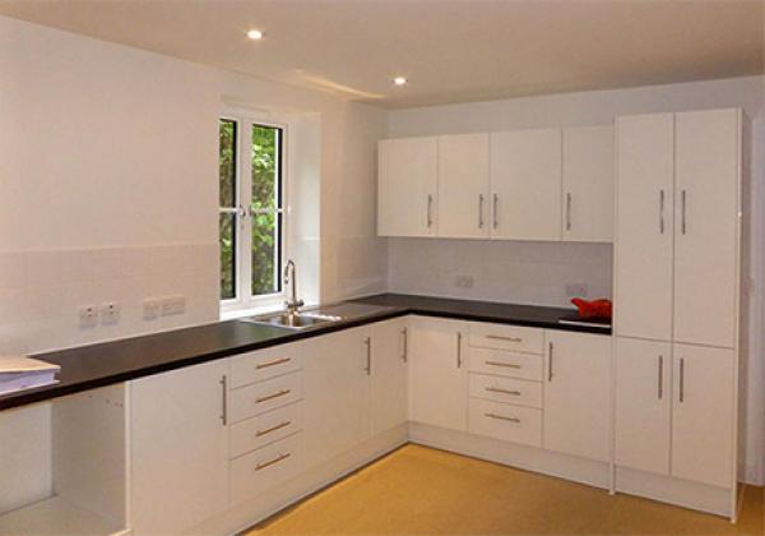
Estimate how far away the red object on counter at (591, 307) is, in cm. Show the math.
Opposite edges: (570, 302), (612, 304)
Physical size ≈ 24.1 cm
Size in the image = √((612 - 570)² + (304 - 302)²) = 42 px
Focal length ≈ 670 px
Depth = focal length · physical size / size in the image = 670 · 24.1 / 42 = 384.5 cm
